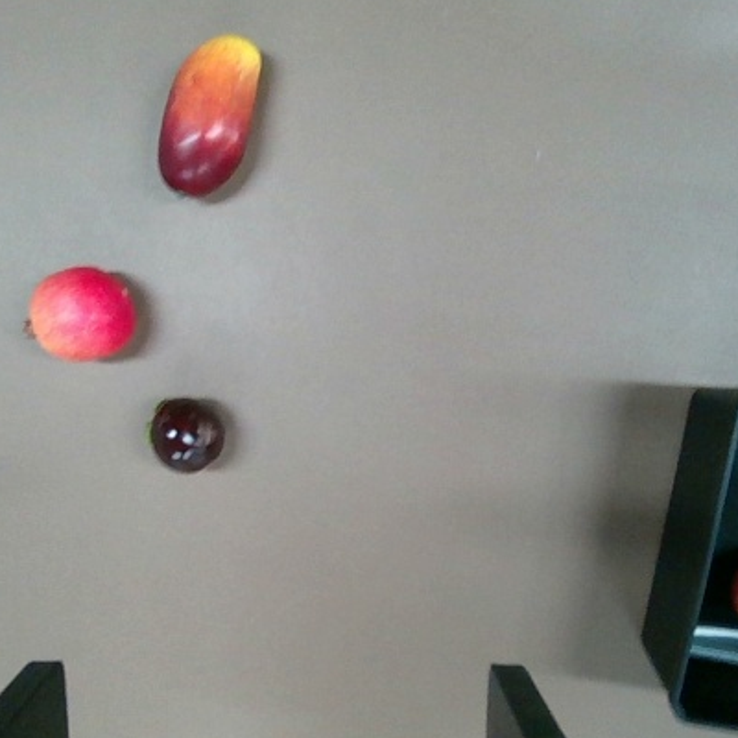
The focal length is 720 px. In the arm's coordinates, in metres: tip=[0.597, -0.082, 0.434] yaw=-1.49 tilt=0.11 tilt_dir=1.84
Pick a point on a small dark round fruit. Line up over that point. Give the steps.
Small dark round fruit: at (187, 430)
Going straight down, the gripper lands at: (369, 447)
Error right in the image ≈ -0.140 m
Error up in the image ≈ 0.019 m
Image right, in the arm's axes = (cos(yaw), sin(yaw)) = (cos(-1.49), sin(-1.49)) = (0.081, -0.997)
Image up, in the arm's axes = (-sin(yaw), cos(yaw)) = (0.997, 0.081)
Move = error right · image right + error up · image up = -0.140 · (0.081, -0.997) + 0.019 · (0.997, 0.081) = (0.008, 0.141) m
Target = tip + move = (0.597, -0.082) + (0.008, 0.141) = (0.605, 0.059) m
Distance to move = √(0.008² + 0.141²) = 0.141 m
Lined up to begin with (within 0.02 m)? 0.141 ≥ 0.02, so no
